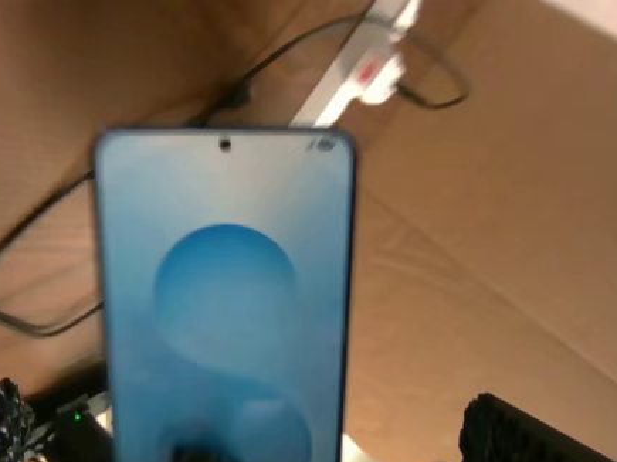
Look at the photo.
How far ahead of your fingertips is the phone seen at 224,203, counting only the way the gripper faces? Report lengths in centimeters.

Roughly 4.7 centimeters.

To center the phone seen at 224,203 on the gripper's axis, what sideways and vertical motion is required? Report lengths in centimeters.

0.5 centimeters to the left, 3.0 centimeters up.

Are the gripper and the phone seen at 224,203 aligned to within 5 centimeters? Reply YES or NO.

YES.

